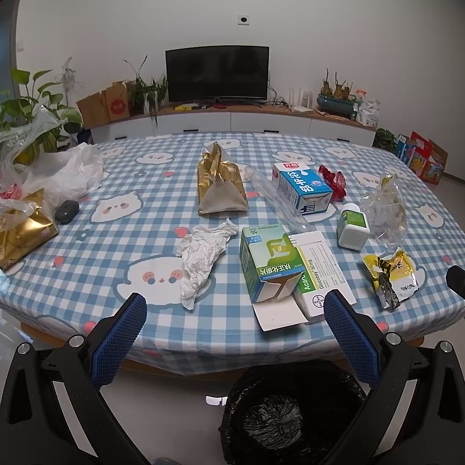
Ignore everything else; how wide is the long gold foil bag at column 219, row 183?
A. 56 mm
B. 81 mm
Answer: B
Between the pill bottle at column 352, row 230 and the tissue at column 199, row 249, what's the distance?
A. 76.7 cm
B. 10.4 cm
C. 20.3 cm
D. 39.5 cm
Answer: C
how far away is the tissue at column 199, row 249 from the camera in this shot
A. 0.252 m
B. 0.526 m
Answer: A
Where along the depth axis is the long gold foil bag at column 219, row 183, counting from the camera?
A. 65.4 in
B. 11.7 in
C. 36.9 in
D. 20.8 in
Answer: B
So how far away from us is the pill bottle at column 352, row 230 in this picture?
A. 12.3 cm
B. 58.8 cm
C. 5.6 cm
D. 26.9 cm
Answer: D
